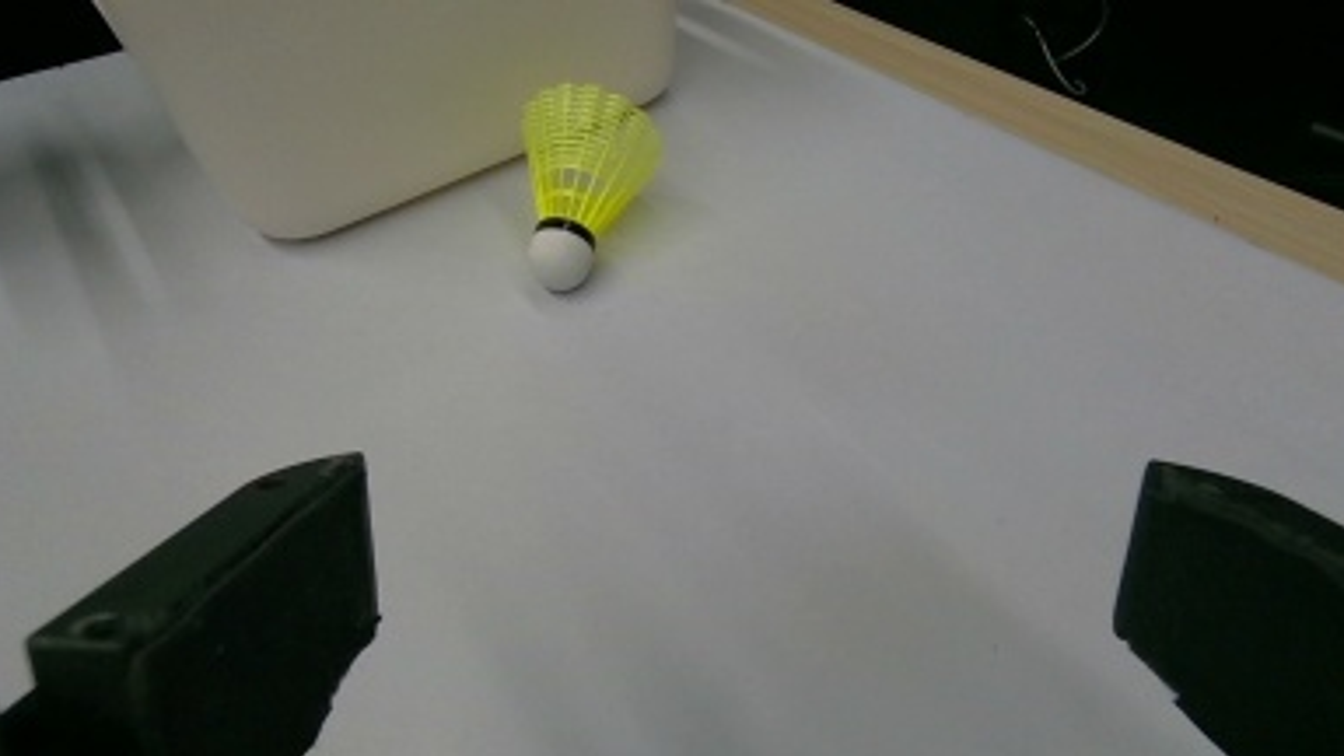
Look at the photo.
Prompt: Measure the shuttlecock for me, longest side. Tell me briefly.
Response: Somewhere around 71 mm.

Prompt: How wide do my fingers need to spread to hold the shuttlecock? Tell me briefly.
Response: Maybe 48 mm.

